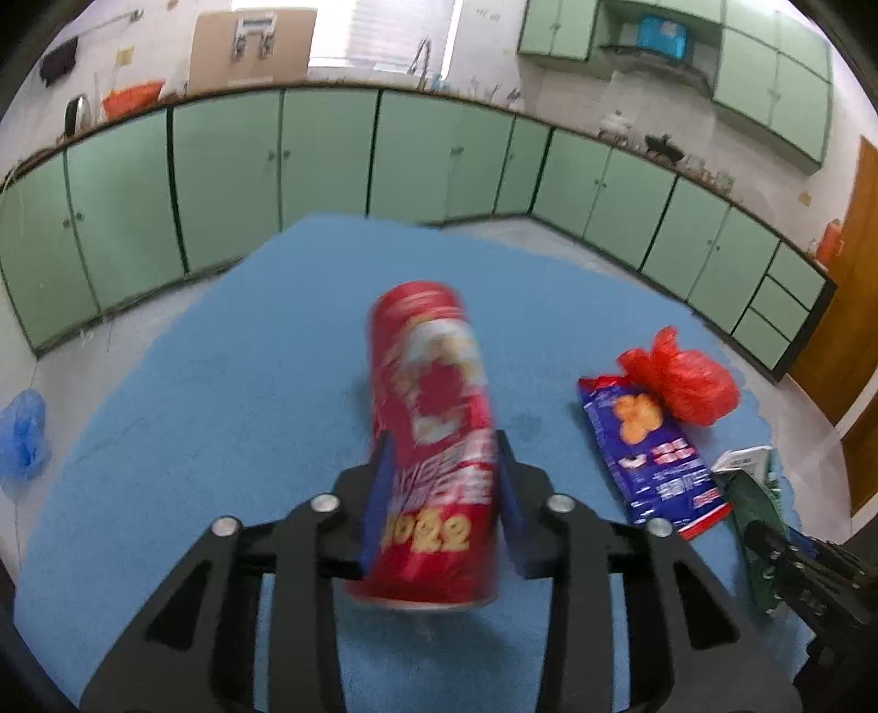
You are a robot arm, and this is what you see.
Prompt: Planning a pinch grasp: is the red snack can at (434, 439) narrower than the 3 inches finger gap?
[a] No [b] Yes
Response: [b] Yes

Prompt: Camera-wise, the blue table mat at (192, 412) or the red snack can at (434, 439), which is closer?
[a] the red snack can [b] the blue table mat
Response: [a] the red snack can

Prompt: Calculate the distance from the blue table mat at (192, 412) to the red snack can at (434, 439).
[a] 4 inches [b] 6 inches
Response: [b] 6 inches

